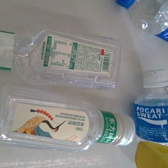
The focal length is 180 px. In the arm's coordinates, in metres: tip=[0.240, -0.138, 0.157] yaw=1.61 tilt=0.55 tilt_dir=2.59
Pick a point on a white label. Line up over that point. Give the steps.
White label: pixel (51, 56)
Where the gripper would land: (36, 122)
Offset right in the picture ≈ 0.016 m
Offset up in the picture ≈ 0.061 m
Picture right, in the arm's axes = (cos(yaw), sin(yaw)) = (cos(1.61), sin(1.61)) = (-0.039, 0.999)
Picture up, in the arm's axes = (-sin(yaw), cos(yaw)) = (-0.999, -0.039)
Move = offset right * picture right + offset up * picture up = 0.016 * (-0.039, 0.999) + 0.061 * (-0.999, -0.039) = (-0.062, 0.014) m
Goal = tip + move = (0.240, -0.138) + (-0.062, 0.014) = (0.178, -0.124) m
Distance to move = sqrt((-0.062)^2 + 0.014^2) = 0.064 m
Lined up before the move (within 0.02 m)? 0.064 >= 0.02, so no
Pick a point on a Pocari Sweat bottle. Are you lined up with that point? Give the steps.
Pocari Sweat bottle: pixel (160, 114)
Where the gripper would land: (36, 122)
Offset right in the picture ≈ 0.151 m
Offset up in the picture ≈ -0.004 m
Picture right, in the arm's axes = (cos(yaw), sin(yaw)) = (cos(1.61), sin(1.61)) = (-0.039, 0.999)
Picture up, in the arm's axes = (-sin(yaw), cos(yaw)) = (-0.999, -0.039)
Move = offset right * picture right + offset up * picture up = 0.151 * (-0.039, 0.999) + (-0.004) * (-0.999, -0.039) = (-0.002, 0.151) m
Goal = tip + move = (0.240, -0.138) + (-0.002, 0.151) = (0.238, 0.013) m
Distance to move = sqrt((-0.002)^2 + 0.151^2) = 0.151 m
Lined up (within 0.02 m)? 0.151 >= 0.02, so no
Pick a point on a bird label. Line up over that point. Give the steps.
Bird label: pixel (51, 128)
Where the gripper would land: (36, 122)
Offset right in the picture ≈ 0.015 m
Offset up in the picture ≈ -0.007 m
Picture right, in the arm's axes = (cos(yaw), sin(yaw)) = (cos(1.61), sin(1.61)) = (-0.039, 0.999)
Picture up, in the arm's axes = (-sin(yaw), cos(yaw)) = (-0.999, -0.039)
Move = offset right * picture right + offset up * picture up = 0.015 * (-0.039, 0.999) + (-0.007) * (-0.999, -0.039) = (0.006, 0.015) m
Goal = tip + move = (0.240, -0.138) + (0.006, 0.015) = (0.246, -0.123) m
Distance to move = sqrt(0.006^2 + 0.015^2) = 0.016 m
Lined up before the move (within 0.02 m)? 0.016 < 0.02, so yes
